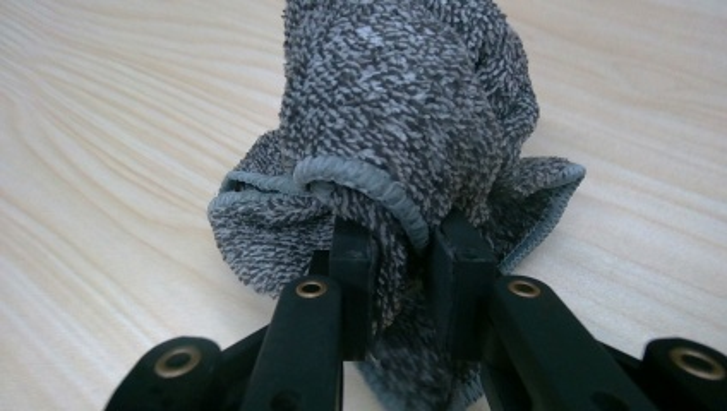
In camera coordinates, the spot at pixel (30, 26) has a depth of 10.1 inches.
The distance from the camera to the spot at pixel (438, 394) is 3.3 inches.
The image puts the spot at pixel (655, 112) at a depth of 6.2 inches.
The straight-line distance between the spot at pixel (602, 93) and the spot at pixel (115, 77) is 10.2 inches.
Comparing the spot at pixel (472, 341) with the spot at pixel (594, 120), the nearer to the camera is the spot at pixel (472, 341).
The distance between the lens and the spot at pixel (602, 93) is 6.5 inches.
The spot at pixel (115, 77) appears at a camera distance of 8.6 inches.
